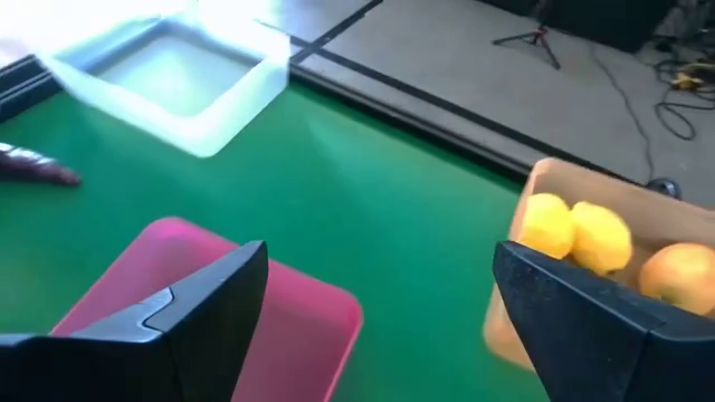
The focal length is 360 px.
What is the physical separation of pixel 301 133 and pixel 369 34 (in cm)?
212.8

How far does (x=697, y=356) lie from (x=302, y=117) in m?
0.460

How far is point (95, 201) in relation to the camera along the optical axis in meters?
0.382

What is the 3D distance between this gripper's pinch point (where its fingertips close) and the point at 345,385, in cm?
22.6

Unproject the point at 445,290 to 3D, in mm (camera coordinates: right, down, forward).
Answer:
(84, 85, 344)

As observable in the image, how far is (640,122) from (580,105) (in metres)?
0.311

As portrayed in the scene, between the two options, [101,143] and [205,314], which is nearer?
[205,314]

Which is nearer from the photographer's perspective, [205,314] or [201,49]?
[205,314]

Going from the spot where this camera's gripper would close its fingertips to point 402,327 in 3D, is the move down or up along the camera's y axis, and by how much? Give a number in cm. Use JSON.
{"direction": "down", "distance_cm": 9.4}

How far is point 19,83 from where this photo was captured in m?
0.489

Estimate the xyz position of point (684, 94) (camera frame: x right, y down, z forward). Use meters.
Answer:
(1.890, -0.616, 2.077)

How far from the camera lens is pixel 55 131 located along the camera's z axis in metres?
0.442

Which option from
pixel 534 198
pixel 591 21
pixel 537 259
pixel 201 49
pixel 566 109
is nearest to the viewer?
pixel 537 259

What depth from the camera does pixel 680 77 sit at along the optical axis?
2134 millimetres

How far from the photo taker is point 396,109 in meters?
0.476

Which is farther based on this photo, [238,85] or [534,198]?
[238,85]

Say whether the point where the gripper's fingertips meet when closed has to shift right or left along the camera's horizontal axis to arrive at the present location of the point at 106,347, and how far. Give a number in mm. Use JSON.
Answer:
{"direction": "left", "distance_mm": 43}

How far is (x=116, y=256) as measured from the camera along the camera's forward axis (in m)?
0.348

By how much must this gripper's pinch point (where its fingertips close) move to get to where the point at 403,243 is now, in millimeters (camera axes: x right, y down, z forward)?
(37, 25, 262)

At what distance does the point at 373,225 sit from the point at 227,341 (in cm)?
30.7

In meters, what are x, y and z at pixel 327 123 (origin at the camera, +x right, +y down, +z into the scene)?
(-0.038, -0.101, 0.472)

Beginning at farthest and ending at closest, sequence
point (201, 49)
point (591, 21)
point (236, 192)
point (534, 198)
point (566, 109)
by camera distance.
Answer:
point (591, 21)
point (566, 109)
point (201, 49)
point (236, 192)
point (534, 198)

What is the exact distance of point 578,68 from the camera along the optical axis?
2.189m

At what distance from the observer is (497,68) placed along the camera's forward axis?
2151 mm

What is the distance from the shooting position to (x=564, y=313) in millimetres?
78

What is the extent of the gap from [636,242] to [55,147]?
652 mm

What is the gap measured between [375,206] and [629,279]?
25.7 centimetres
